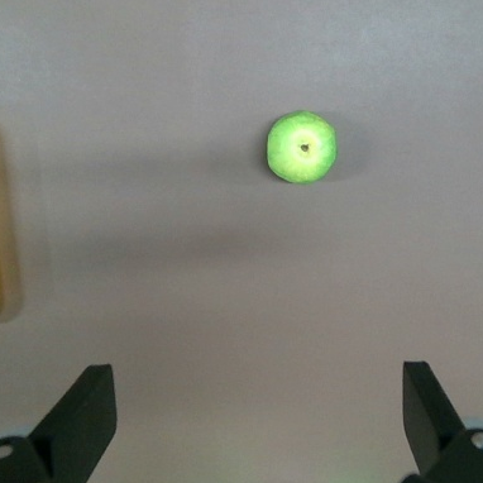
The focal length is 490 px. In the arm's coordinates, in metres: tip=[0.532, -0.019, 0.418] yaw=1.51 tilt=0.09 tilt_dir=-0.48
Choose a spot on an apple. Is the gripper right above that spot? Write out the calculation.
Apple: pixel (301, 147)
Spot straight below the gripper: (289, 182)
Gap right in the image ≈ 0.014 m
Gap up in the image ≈ 0.039 m
Image right, in the arm's axes = (cos(yaw), sin(yaw)) = (cos(1.51), sin(1.51)) = (0.061, 0.998)
Image up, in the arm's axes = (-sin(yaw), cos(yaw)) = (-0.998, 0.061)
Move = gap right * image right + gap up * image up = 0.014 * (0.061, 0.998) + 0.039 * (-0.998, 0.061) = (-0.038, 0.016) m
New position = tip + move = (0.532, -0.019) + (-0.038, 0.016) = (0.494, -0.003) m
Distance to move = sqrt((-0.038)^2 + 0.016^2) = 0.041 m
Lined up (within 0.02 m)? 0.041 >= 0.02, so no
